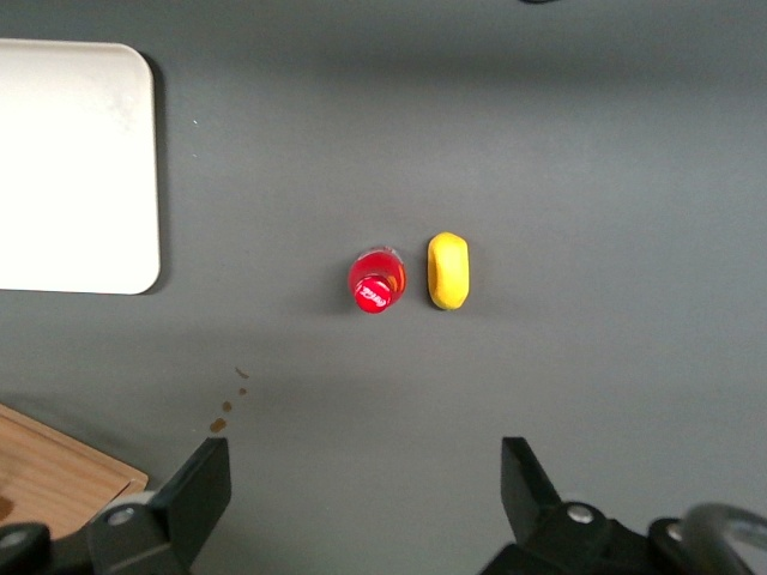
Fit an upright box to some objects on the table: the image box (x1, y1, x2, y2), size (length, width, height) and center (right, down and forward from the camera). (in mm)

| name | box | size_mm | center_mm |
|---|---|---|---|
| red bottle | [349, 247, 406, 314] | [44, 42, 183] | [-3, -17, 432] |

